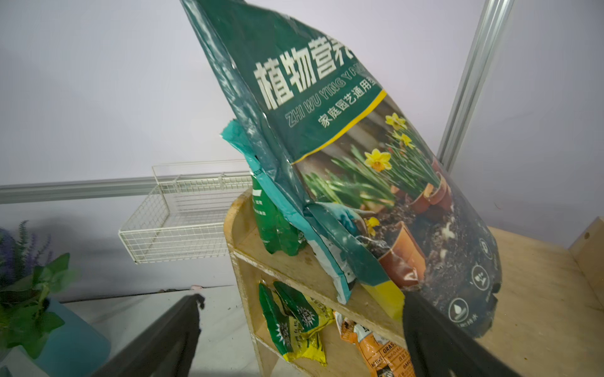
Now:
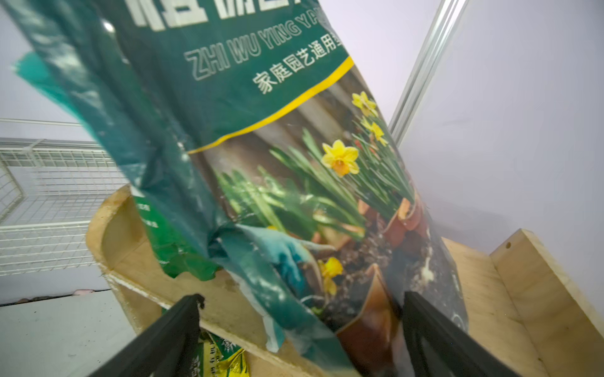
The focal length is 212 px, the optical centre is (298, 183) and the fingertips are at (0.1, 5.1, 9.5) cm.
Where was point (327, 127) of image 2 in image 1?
[367, 141]
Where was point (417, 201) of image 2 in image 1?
[443, 186]
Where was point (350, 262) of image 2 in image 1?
[384, 220]
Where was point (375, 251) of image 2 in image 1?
[402, 214]
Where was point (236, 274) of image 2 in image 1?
[317, 227]
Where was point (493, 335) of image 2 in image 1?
[560, 317]
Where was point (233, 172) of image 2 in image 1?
[311, 173]
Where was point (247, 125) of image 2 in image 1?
[317, 147]
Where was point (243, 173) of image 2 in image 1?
[316, 174]
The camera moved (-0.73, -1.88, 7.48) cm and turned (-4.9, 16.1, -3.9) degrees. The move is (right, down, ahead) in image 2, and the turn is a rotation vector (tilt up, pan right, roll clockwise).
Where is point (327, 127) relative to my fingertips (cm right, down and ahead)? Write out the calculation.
Match in image 1: (367, 141)
Lens distortion: small
With the camera's turn undone = (367, 141) rotated by (4.9, -16.1, 3.9) degrees = (309, 127)
Disparity in x = 309 - 327 = -18 px
Pixels from centre = 309 - 298 = 11 px
Depth = (focal length * move right - pixels from centre * move ahead) / disparity = (212 * (-0.73) - 11 * 7.48) / (-18) = (-154.76 - 82.28) / (-18) = -237.04 / (-18) = 13.2 cm
Right of the camera ≈ 1.8 cm
Down from the camera ≈ -3.3 cm
From the fingertips = (right, down, depth) - fingertips = (1.8, -3.3, 13.2) - (0.1, 5.1, 9.5) = (1.7, -8.4, 3.7) cm
If I closed now, would that point be between the fingertips? no
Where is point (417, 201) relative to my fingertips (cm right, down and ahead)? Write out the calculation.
Match in image 1: (443, 186)
Lens distortion: small
With the camera's turn undone = (443, 186) rotated by (4.9, -16.1, 3.9) degrees = (368, 175)
Disparity in x = 368 - 417 = -49 px
Pixels from centre = 368 - 298 = 70 px
Depth = (focal length * move right - pixels from centre * move ahead) / disparity = (212 * (-0.73) - 70 * 7.48) / (-49) = (-154.76 - 523.6) / (-49) = -678.36 / (-49) = 13.8 cm
Right of the camera = (x - centre x) * depth / focal length = (417 - 298) * 13.8 / 212 = 7.7 cm
Down from the camera = (y - centre y) * depth / focal length = (201 - 183) * 13.8 / 212 = 1.2 cm
From the fingertips = (right, down, depth) - fingertips = (7.7, 1.2, 13.8) - (0.1, 5.1, 9.5) = (7.6, -3.9, 4.3) cm
If I closed now, would that point be between the fingertips? no
